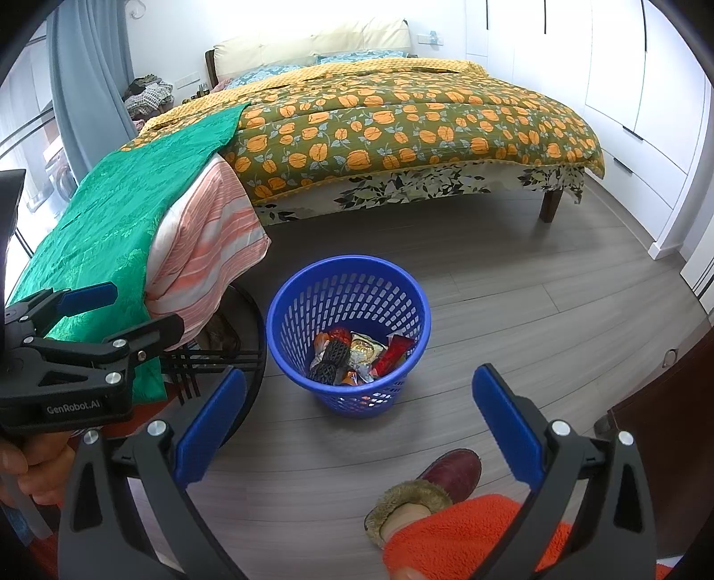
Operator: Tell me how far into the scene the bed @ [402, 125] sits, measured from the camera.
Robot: ~21.1 inches
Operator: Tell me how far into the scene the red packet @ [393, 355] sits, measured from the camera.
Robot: ~19.8 inches
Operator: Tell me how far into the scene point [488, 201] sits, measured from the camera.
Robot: ~39.9 inches
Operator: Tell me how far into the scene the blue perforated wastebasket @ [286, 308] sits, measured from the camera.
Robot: ~18.5 inches
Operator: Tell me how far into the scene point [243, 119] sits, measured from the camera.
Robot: ~21.2 inches
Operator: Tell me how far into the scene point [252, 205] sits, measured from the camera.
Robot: ~24.2 inches
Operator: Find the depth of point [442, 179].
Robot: ~27.9 inches
